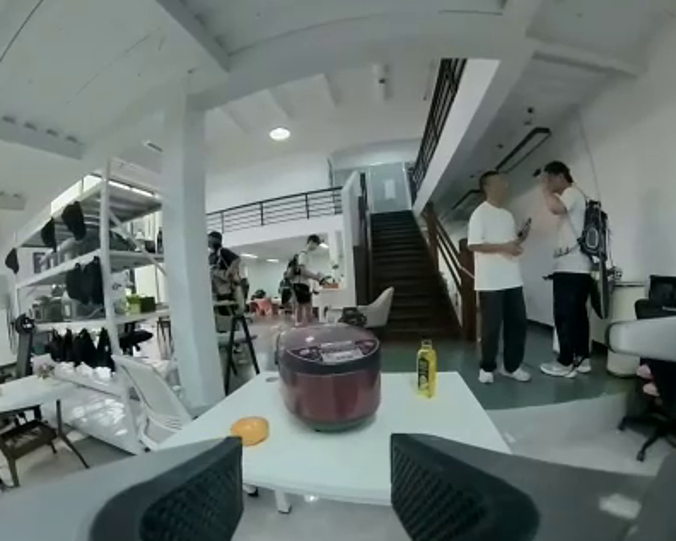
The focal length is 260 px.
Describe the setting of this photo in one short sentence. It is a bright, white-walled indoor workspace with shelves, a staircase and an upper railing.
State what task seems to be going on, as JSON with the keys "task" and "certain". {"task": "approaching items on a table, possibly to pick one up", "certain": false}
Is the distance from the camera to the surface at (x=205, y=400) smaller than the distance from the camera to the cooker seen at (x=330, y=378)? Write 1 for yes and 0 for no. 0
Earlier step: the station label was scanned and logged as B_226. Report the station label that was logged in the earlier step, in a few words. B_226
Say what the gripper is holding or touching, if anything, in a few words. Nothing; the jaws are open and empty.
